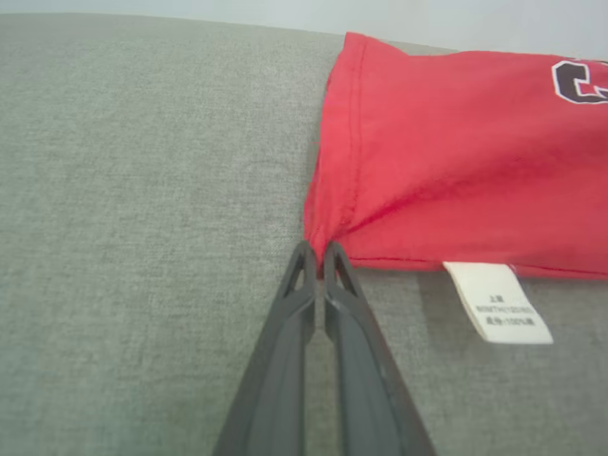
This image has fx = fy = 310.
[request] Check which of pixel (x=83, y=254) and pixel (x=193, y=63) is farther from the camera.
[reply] Pixel (x=193, y=63).
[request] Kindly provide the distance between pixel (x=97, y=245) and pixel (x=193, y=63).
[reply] 6.0 inches.
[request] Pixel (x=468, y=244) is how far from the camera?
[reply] 4.7 inches.
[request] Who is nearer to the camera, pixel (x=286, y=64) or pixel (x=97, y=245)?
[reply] Pixel (x=97, y=245).
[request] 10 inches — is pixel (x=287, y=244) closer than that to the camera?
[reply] Yes.
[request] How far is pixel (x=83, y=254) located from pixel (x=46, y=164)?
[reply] 2.3 inches.
